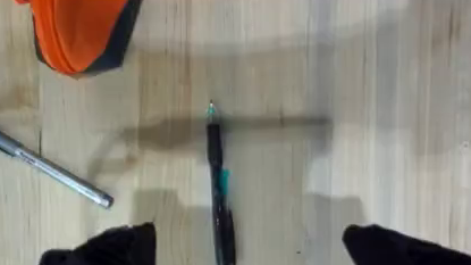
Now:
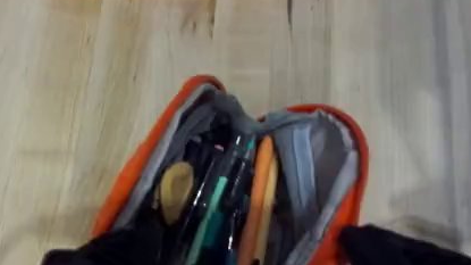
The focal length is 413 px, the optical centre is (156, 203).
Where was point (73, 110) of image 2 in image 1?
out of view
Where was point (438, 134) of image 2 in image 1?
out of view
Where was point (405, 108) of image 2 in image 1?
out of view
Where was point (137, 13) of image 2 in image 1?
out of view
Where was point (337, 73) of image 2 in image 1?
out of view
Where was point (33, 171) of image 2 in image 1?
out of view
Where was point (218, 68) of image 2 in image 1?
out of view
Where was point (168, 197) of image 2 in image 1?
out of view
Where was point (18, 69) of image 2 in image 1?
out of view
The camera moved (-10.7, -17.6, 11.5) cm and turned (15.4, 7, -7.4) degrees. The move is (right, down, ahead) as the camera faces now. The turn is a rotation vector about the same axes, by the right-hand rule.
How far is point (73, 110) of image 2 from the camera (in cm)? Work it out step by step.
Same point in image 1: out of view, so can't triangulate
Depth by eye ≈ 31.0 cm
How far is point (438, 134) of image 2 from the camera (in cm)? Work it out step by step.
Same point in image 1: out of view, so can't triangulate
Depth by eye ≈ 30.0 cm
